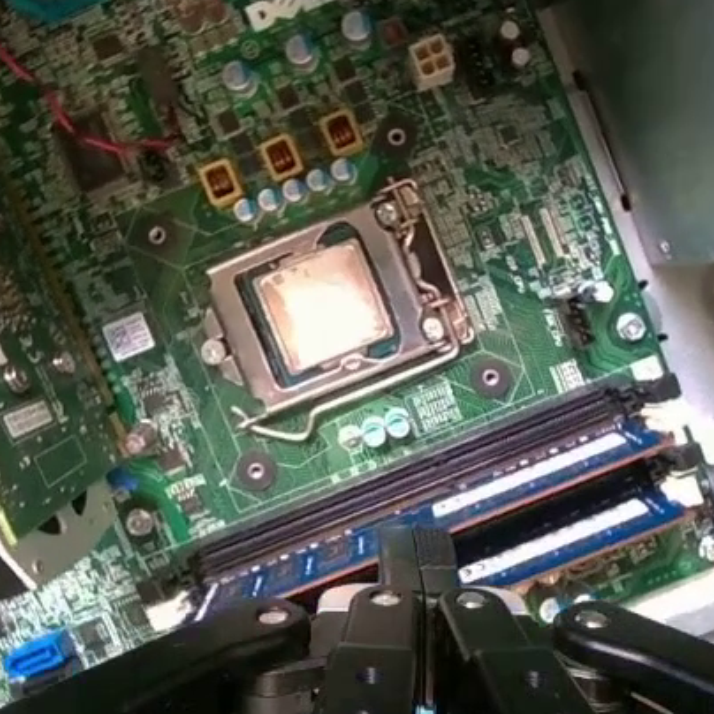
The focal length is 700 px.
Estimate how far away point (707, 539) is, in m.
0.211
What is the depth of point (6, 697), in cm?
21.6
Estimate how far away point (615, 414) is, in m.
0.202
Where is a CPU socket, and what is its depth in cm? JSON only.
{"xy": [338, 311], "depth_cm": 20.1}
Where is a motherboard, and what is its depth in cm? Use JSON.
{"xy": [223, 273], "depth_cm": 20.1}
